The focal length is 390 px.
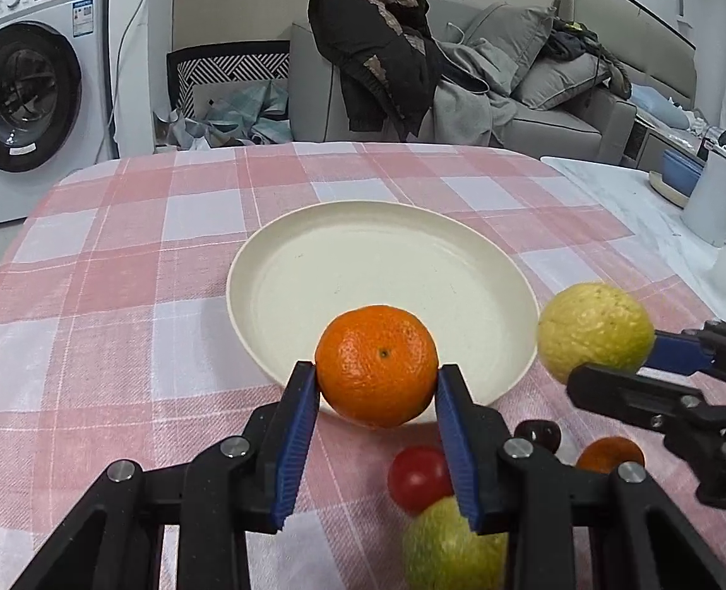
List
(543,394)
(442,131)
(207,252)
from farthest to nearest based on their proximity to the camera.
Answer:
1. (442,131)
2. (207,252)
3. (543,394)

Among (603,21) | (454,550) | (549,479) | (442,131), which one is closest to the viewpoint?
(549,479)

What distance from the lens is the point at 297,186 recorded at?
1.226 ft

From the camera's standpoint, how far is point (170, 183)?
0.354m

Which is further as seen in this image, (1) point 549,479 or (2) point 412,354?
(2) point 412,354

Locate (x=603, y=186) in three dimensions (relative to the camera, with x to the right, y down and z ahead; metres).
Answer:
(0.570, -0.251, 0.767)

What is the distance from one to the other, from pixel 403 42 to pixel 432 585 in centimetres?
102.3

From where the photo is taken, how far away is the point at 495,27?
1178mm

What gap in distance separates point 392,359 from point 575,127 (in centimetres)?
151.7

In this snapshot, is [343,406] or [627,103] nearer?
[343,406]

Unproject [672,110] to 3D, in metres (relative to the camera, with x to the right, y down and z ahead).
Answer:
(1.835, -1.068, 1.559)

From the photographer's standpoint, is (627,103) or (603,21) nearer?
(627,103)

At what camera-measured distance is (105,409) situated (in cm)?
17.3

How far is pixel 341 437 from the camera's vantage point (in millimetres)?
188

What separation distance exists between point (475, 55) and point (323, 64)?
1.765ft

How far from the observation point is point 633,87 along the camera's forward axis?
153.4 cm

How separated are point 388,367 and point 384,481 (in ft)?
0.298

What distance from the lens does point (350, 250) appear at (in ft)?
0.959

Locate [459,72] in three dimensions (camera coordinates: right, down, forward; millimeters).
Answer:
(295, -683, 1027)

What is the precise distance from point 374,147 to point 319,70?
687mm

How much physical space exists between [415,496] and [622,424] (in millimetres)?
155

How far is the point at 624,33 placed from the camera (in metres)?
1.602

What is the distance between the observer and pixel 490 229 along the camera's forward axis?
356mm
